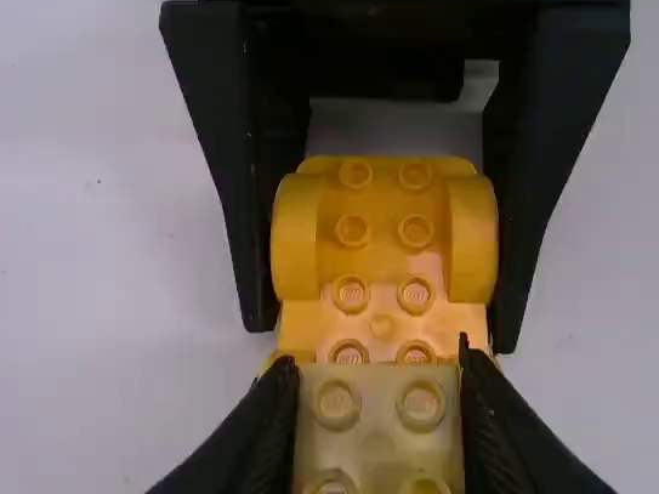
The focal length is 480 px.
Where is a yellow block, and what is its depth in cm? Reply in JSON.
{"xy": [385, 242], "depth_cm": 12.1}
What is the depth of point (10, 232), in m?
0.151
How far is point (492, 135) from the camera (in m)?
0.142
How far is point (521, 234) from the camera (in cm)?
11.0
